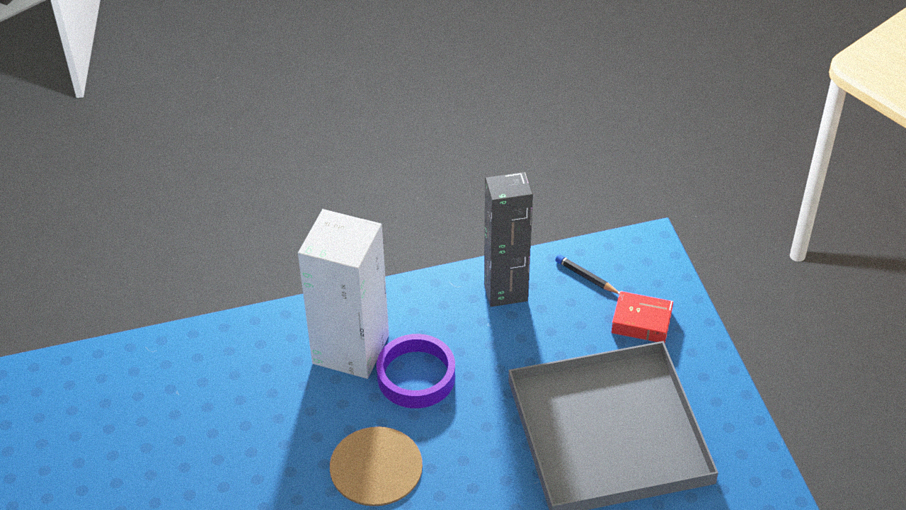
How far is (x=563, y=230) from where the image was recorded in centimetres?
279.5

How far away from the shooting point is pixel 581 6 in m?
3.254

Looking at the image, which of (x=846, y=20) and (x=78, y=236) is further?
(x=846, y=20)

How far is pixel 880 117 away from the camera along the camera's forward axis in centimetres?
300.1

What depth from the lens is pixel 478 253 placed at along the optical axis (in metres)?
2.757

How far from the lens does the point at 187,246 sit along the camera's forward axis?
2776 millimetres

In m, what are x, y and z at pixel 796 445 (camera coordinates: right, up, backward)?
(0.575, -0.319, -2.455)

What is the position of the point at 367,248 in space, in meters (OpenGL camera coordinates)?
(-0.094, 0.007, -1.604)

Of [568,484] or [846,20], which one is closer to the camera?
[568,484]

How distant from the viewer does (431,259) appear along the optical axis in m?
2.747

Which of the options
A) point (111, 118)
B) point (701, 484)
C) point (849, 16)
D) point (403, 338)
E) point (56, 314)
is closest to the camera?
point (701, 484)

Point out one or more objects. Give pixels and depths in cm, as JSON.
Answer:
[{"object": "tray", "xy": [611, 428], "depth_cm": 167.5}, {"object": "coaster", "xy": [376, 466], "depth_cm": 164.2}]

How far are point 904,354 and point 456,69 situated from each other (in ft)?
3.629

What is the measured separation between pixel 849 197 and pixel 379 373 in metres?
1.449

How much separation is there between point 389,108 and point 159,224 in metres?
0.541

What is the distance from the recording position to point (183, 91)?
10.086 ft

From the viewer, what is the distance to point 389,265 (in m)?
2.739

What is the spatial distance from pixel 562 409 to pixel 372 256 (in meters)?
0.287
